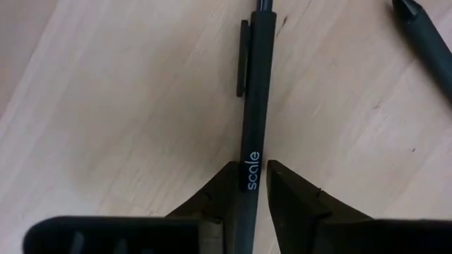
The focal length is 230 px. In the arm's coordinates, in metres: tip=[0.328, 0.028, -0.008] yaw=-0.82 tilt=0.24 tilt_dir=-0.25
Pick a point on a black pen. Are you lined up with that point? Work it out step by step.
Black pen: at (429, 45)
Spot straight below the gripper: (249, 168)
Gap right in the image ≈ 0.086 m
Gap up in the image ≈ 0.057 m
Image right, in the arm's axes = (cos(yaw), sin(yaw)) = (cos(-0.82), sin(-0.82)) = (0.682, -0.731)
Image up, in the arm's axes = (-sin(yaw), cos(yaw)) = (0.731, 0.682)
Move = gap right · image right + gap up · image up = 0.086 · (0.682, -0.731) + 0.057 · (0.731, 0.682) = (0.100, -0.024) m
Goal = tip + move = (0.328, 0.028) + (0.100, -0.024) = (0.428, 0.004) m
Length of the move = √(0.100² + (-0.024)²) = 0.103 m
Lined up (within 0.02 m)? 0.103 ≥ 0.02, so no
